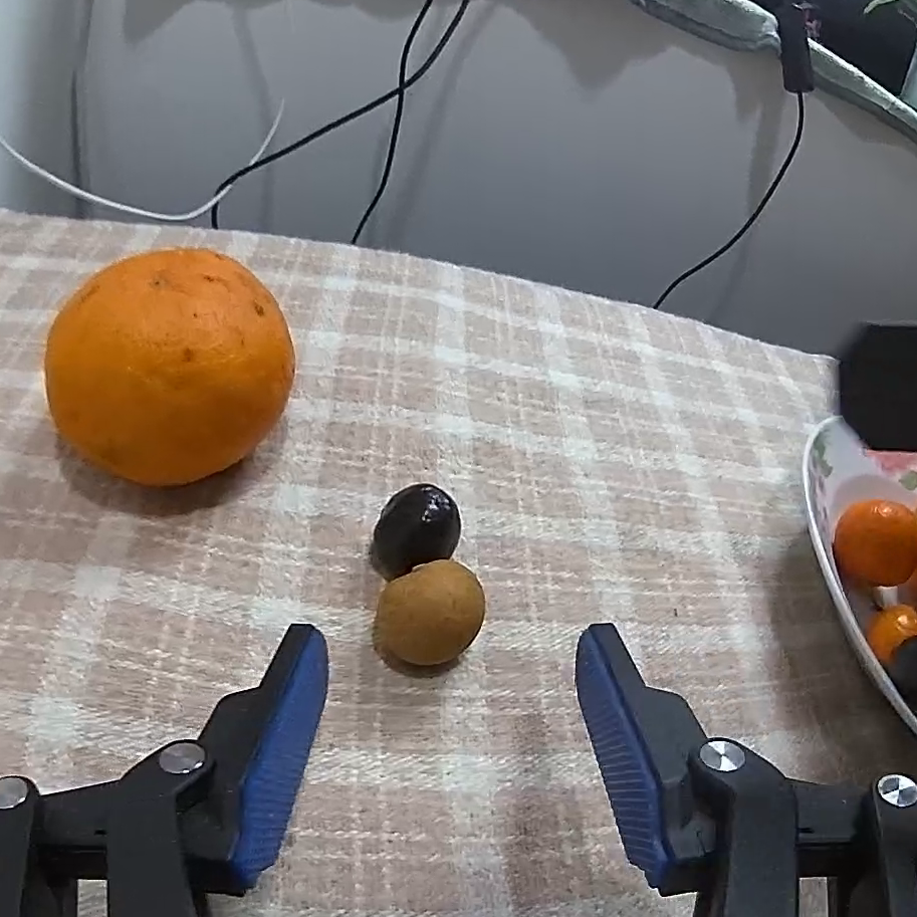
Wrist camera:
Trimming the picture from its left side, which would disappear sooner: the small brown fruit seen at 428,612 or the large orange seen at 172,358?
the large orange
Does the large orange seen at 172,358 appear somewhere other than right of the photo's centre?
yes
